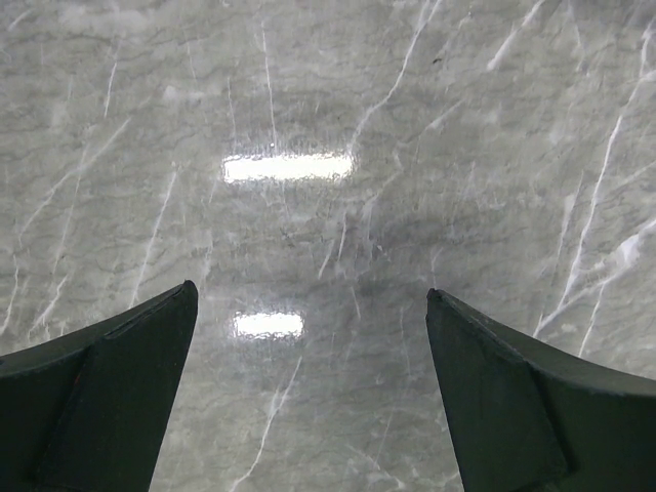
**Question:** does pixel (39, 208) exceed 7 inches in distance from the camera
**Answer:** yes

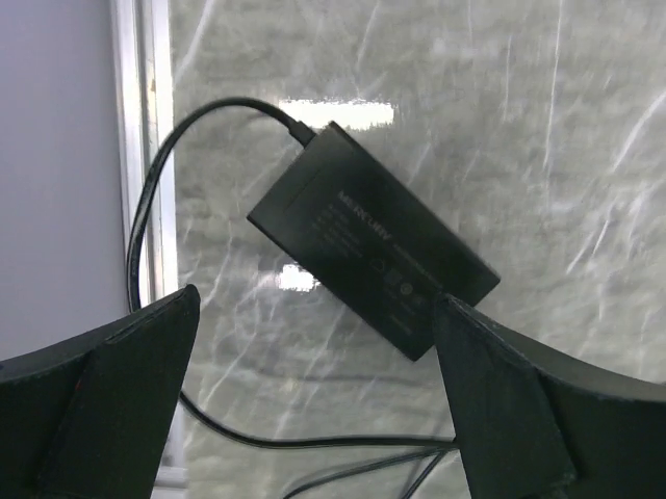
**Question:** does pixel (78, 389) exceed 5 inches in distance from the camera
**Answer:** no

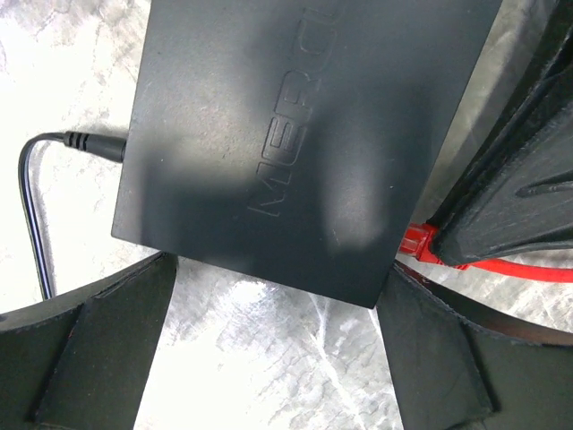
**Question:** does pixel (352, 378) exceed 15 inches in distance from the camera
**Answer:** no

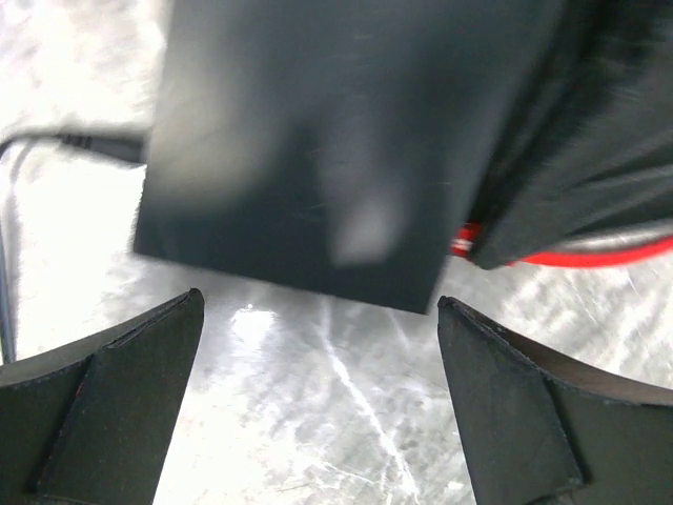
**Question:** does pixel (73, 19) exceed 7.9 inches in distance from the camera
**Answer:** no

